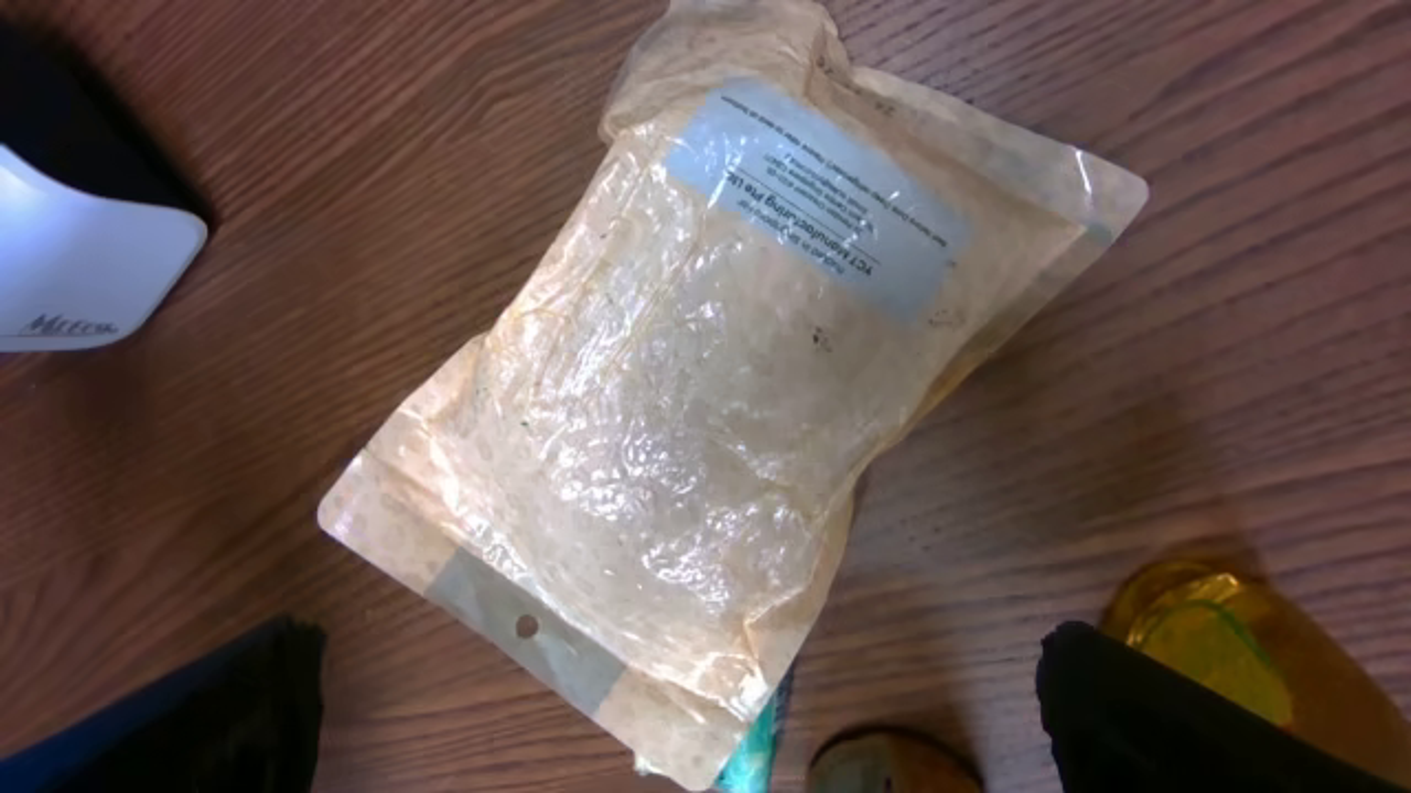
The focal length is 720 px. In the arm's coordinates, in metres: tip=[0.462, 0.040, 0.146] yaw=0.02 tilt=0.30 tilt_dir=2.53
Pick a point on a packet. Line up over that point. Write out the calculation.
Packet: pixel (825, 232)
Going straight down, the gripper lands at: (799, 422)
Gap right in the image ≈ 0.005 m
Gap up in the image ≈ 0.052 m
Image right, in the arm's axes = (cos(yaw), sin(yaw)) = (cos(0.02), sin(0.02)) = (1.000, 0.020)
Image up, in the arm's axes = (-sin(yaw), cos(yaw)) = (-0.020, 1.000)
Move = gap right · image right + gap up · image up = 0.005 · (1.000, 0.020) + 0.052 · (-0.020, 1.000) = (0.004, 0.052) m
New position = tip + move = (0.462, 0.040) + (0.004, 0.052) = (0.466, 0.092) m
Distance to move = √(0.004² + 0.052²) = 0.052 m
Lined up already (within 0.02 m)? 0.052 ≥ 0.02, so no
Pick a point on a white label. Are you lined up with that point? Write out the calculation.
White label: pixel (781, 168)
Going straight down, the gripper lands at: (799, 422)
Gap right in the image ≈ -0.007 m
Gap up in the image ≈ 0.067 m
Image right, in the arm's axes = (cos(yaw), sin(yaw)) = (cos(0.02), sin(0.02)) = (1.000, 0.020)
Image up, in the arm's axes = (-sin(yaw), cos(yaw)) = (-0.020, 1.000)
Move = gap right · image right + gap up · image up = -0.007 · (1.000, 0.020) + 0.067 · (-0.020, 1.000) = (-0.008, 0.067) m
New position = tip + move = (0.462, 0.040) + (-0.008, 0.067) = (0.454, 0.107) m
Distance to move = √((-0.008)² + 0.067²) = 0.067 m
Lined up (within 0.02 m)? 0.067 ≥ 0.02, so no
